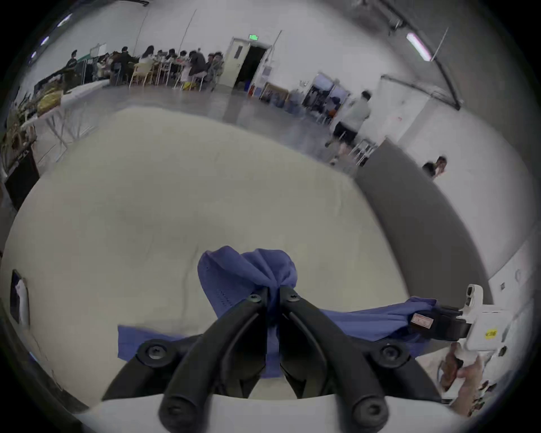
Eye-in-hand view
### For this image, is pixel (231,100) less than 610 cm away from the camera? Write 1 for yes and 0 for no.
1

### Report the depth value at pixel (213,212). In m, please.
0.489 m.

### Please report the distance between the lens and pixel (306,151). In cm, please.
297.0 cm.

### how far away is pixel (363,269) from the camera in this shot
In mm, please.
630 mm.

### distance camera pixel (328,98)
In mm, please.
5142 mm.

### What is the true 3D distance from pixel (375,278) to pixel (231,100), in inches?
188.4 in.

